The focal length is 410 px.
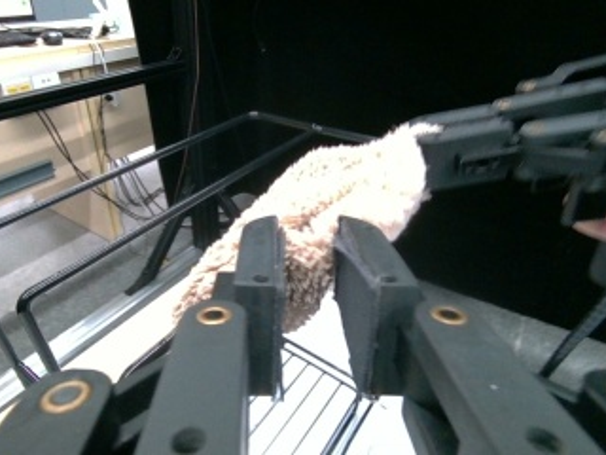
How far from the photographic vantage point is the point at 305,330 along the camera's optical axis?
0.467 m

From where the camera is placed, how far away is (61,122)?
4.175ft

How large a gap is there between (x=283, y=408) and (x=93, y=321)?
1.102m

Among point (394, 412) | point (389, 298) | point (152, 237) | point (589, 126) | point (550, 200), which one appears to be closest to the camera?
point (389, 298)

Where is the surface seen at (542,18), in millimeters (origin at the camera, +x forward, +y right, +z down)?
(925, 510, -449)

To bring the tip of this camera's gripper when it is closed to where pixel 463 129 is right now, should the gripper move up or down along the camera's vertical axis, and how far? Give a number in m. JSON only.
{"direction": "up", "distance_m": 0.047}

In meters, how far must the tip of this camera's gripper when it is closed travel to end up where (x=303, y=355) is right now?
0.350

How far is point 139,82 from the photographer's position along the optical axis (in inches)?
42.89

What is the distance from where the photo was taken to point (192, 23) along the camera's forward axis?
45.06 inches

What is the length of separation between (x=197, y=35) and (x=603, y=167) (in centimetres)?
121.6

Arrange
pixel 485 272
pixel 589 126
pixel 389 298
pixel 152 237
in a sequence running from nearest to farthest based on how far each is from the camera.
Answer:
pixel 389 298, pixel 589 126, pixel 485 272, pixel 152 237

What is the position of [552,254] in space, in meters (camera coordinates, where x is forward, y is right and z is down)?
(1.204, 0.688, 0.077)

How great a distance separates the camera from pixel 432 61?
1075mm

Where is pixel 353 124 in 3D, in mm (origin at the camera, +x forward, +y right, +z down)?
(1272, 149, -314)

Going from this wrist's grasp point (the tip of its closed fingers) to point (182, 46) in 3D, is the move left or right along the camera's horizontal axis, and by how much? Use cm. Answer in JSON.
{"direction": "left", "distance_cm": 35.6}

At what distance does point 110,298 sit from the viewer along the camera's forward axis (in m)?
1.353

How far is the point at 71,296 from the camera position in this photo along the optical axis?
1346mm

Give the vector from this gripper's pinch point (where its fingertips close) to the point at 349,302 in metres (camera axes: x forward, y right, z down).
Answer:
(-0.021, 0.011, 0.009)

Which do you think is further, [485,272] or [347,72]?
[485,272]

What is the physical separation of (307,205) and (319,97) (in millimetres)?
1201

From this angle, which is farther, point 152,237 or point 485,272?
point 152,237

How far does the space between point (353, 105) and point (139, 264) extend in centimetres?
96.3

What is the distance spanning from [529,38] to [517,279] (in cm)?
68.7

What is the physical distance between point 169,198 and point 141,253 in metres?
0.275

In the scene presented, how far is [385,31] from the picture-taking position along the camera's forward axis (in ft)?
3.587

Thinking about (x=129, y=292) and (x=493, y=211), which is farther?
(x=129, y=292)

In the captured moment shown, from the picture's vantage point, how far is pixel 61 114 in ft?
4.150
